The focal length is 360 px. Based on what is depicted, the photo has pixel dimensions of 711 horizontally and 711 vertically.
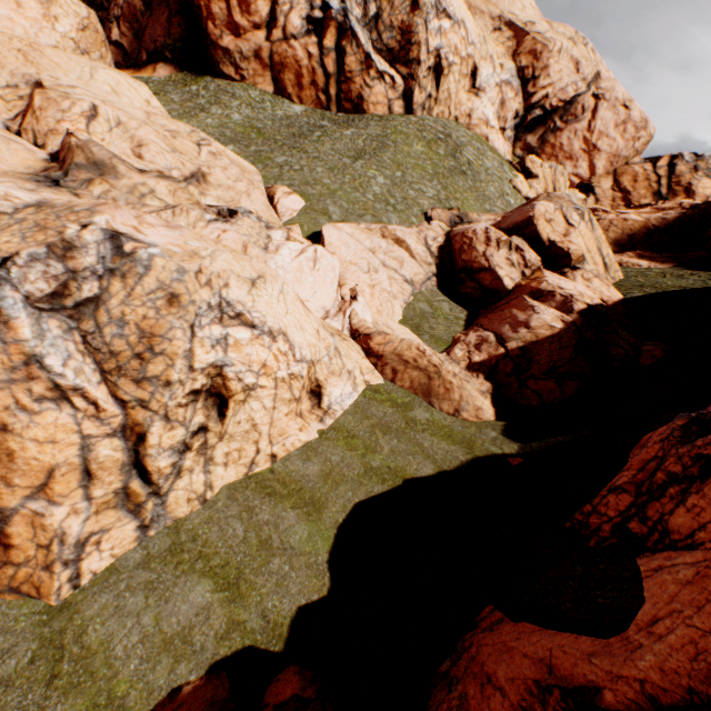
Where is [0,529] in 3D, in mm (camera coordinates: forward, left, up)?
(8703, 8690, -4256)

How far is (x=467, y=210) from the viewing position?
34.0 meters

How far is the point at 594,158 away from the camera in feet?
190

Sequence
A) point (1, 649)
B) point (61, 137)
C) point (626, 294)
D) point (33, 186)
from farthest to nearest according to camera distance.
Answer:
point (626, 294) > point (61, 137) > point (33, 186) > point (1, 649)

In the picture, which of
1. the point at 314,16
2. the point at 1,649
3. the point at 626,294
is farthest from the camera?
the point at 314,16

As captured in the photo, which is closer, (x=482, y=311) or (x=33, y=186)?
(x=33, y=186)

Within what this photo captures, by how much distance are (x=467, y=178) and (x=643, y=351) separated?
27.4 meters

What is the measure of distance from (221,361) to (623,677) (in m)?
10.9

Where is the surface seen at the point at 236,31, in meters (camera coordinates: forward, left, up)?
(37.94, 12.74, 34.56)

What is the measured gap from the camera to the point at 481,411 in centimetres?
1578

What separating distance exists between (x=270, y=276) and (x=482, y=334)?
481 inches

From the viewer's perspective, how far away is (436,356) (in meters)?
17.3

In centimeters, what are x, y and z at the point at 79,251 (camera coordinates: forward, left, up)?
(948, 736, 277)

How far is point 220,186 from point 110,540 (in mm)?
20060

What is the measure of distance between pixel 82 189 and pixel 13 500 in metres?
13.8

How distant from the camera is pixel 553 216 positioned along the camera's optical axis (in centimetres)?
2492

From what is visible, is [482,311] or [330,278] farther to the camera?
[482,311]

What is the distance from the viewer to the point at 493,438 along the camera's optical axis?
587 inches

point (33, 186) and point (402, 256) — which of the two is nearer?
point (33, 186)

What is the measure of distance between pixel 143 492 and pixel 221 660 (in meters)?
4.64

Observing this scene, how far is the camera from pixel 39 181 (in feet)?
50.2

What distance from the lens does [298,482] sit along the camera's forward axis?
487 inches

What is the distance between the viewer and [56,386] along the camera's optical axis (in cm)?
857
